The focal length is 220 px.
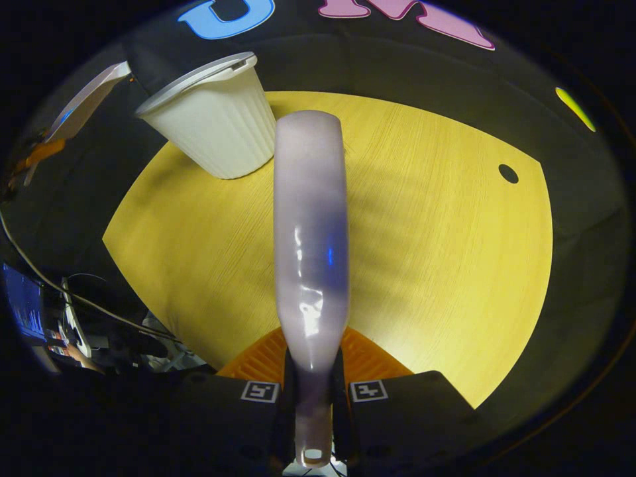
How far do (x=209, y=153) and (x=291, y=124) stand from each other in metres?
0.232

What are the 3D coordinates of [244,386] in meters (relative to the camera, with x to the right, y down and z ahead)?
(-0.030, 0.068, 0.061)

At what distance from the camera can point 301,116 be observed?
10.3cm

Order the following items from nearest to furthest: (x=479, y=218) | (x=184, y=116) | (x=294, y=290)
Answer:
(x=294, y=290)
(x=184, y=116)
(x=479, y=218)

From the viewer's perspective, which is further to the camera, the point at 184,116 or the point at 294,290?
the point at 184,116

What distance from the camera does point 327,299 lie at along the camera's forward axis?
3.67 inches

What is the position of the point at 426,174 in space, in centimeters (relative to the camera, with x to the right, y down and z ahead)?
(18.0, -12.2, 29.9)

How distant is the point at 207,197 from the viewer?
0.344 metres

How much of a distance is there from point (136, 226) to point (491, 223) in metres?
0.725

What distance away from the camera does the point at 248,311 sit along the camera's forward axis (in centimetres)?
26.9

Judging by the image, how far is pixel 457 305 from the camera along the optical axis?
0.747 feet

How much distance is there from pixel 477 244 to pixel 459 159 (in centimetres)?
18.5

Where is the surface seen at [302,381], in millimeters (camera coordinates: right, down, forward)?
(-8, 88, 89)

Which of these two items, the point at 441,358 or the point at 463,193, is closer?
the point at 441,358

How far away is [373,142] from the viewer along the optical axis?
338 millimetres

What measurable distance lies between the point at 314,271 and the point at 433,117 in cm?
49.4

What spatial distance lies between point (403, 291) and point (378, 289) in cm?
3.4

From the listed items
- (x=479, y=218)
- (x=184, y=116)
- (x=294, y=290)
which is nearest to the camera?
(x=294, y=290)

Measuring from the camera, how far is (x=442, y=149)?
312mm

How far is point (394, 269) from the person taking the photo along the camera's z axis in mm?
260

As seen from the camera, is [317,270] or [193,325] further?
[193,325]

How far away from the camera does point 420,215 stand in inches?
10.98

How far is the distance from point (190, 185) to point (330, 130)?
37.8 centimetres
